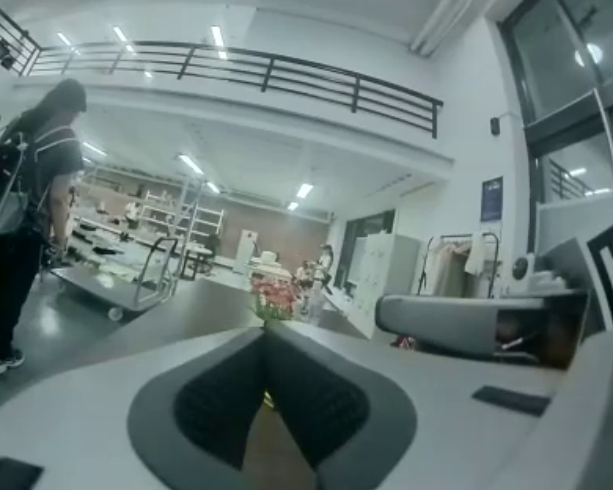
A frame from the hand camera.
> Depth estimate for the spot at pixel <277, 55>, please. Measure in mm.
About 2836 mm
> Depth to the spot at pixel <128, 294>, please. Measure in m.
About 1.979 m
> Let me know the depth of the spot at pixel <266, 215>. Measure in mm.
About 6085 mm
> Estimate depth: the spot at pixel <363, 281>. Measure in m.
About 4.302 m
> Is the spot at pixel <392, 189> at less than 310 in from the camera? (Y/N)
Y
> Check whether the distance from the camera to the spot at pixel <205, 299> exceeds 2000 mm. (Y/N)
N
